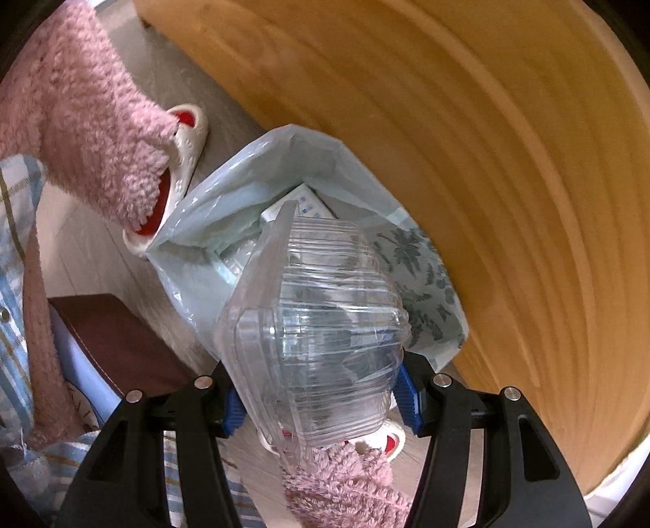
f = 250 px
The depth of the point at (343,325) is 8.5 centimetres.
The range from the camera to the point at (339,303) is 9.5 centimetres.
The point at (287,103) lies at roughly 29.0 centimetres from the camera.
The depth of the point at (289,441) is 9.8 centimetres.
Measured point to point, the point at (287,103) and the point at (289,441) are 36.7 centimetres apart.
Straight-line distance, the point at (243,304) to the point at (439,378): 7.9 centimetres.
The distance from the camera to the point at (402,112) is 15.6 centimetres.
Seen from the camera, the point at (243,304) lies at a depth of 8.1 centimetres.
